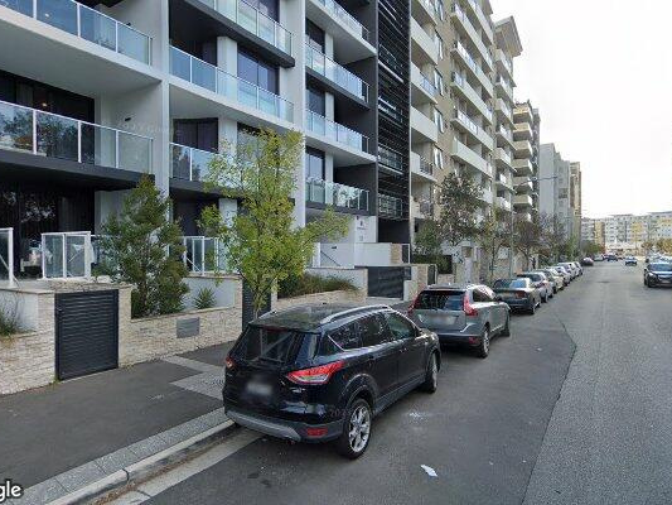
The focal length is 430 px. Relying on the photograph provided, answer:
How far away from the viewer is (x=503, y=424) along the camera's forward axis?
5.53m

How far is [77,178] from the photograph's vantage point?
11588 millimetres

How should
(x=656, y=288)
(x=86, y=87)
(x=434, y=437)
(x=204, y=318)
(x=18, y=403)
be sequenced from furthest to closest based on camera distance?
1. (x=656, y=288)
2. (x=86, y=87)
3. (x=204, y=318)
4. (x=18, y=403)
5. (x=434, y=437)

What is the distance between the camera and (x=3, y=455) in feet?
15.6

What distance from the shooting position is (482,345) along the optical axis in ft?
30.0

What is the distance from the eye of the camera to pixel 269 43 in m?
16.5

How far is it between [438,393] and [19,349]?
664cm

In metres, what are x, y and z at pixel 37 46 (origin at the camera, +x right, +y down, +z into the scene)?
(-7.29, -5.04, 10.62)

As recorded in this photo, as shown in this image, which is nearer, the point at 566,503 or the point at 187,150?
the point at 566,503

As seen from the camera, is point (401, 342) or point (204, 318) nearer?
point (401, 342)

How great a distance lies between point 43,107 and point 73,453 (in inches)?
468

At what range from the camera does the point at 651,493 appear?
12.7 ft

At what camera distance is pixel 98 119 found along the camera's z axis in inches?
548

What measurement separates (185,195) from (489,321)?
1057cm

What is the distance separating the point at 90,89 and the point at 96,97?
2.28ft

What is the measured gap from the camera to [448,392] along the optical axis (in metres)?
6.96

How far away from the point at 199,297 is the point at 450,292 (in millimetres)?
6161

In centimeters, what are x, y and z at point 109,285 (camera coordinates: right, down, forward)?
(-436, 64, 833)

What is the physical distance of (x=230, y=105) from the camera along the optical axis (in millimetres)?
14540

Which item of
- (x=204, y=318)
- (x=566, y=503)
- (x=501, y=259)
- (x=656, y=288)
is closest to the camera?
(x=566, y=503)

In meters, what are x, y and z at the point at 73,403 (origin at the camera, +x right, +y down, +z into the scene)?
(-3.81, 2.19, 6.30)

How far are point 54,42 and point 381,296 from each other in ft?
47.7
